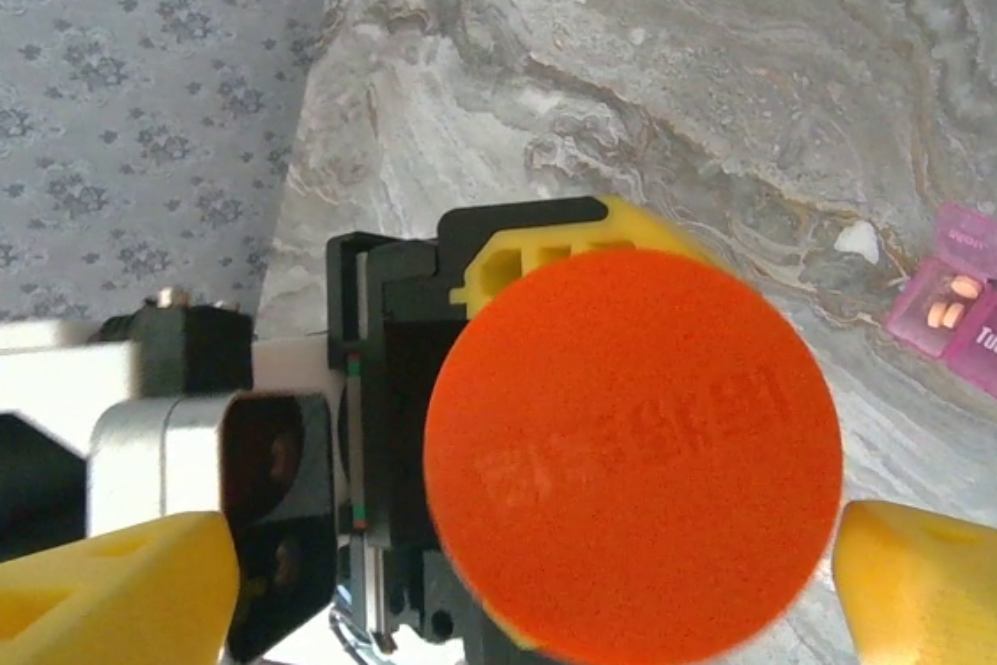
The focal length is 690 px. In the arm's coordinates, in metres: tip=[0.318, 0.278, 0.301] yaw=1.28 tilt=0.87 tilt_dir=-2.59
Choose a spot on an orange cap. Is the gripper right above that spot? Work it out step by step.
Orange cap: pixel (633, 455)
Going straight down, the gripper lands at: (535, 539)
Error right in the picture ≈ 0.020 m
Error up in the picture ≈ 0.013 m
Picture right, in the arm's axes = (cos(yaw), sin(yaw)) = (cos(1.28), sin(1.28)) = (0.287, 0.958)
Picture up, in the arm's axes = (-sin(yaw), cos(yaw)) = (-0.958, 0.287)
Move = error right × picture right + error up × picture up = 0.020 × (0.287, 0.958) + 0.013 × (-0.958, 0.287) = (-0.007, 0.023) m
Target = tip + move = (0.318, 0.278) + (-0.007, 0.023) = (0.311, 0.301) m
Distance to move = √((-0.007)² + 0.023²) = 0.024 m
Lined up (within 0.02 m)? 0.024 ≥ 0.02, so no
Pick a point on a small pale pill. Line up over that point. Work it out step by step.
Small pale pill: pixel (967, 287)
Going straight down, the gripper lands at: (535, 539)
Error right in the picture ≈ 0.012 m
Error up in the picture ≈ 0.045 m
Picture right, in the arm's axes = (cos(yaw), sin(yaw)) = (cos(1.28), sin(1.28)) = (0.287, 0.958)
Picture up, in the arm's axes = (-sin(yaw), cos(yaw)) = (-0.958, 0.287)
Move = error right × picture right + error up × picture up = 0.012 × (0.287, 0.958) + 0.045 × (-0.958, 0.287) = (-0.040, 0.024) m
Target = tip + move = (0.318, 0.278) + (-0.040, 0.024) = (0.278, 0.302) m
Distance to move = √((-0.040)² + 0.024²) = 0.047 m
Lined up before moving (within 0.02 m)? 0.047 ≥ 0.02, so no
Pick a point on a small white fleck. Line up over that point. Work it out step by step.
Small white fleck: pixel (856, 237)
Going straight down, the gripper lands at: (535, 539)
Error right in the picture ≈ -0.036 m (as if seen from straight overhead; perspective puts the point's pixel right of the landing spot)
Error up in the picture ≈ 0.074 m
Picture right, in the arm's axes = (cos(yaw), sin(yaw)) = (cos(1.28), sin(1.28)) = (0.287, 0.958)
Picture up, in the arm's axes = (-sin(yaw), cos(yaw)) = (-0.958, 0.287)
Move = error right × picture right + error up × picture up = -0.036 × (0.287, 0.958) + 0.074 × (-0.958, 0.287) = (-0.081, -0.013) m
Target = tip + move = (0.318, 0.278) + (-0.081, -0.013) = (0.237, 0.265) m
Distance to move = √((-0.081)² + (-0.013)²) = 0.082 m
Lined up before moving (within 0.02 m)? 0.082 ≥ 0.02, so no
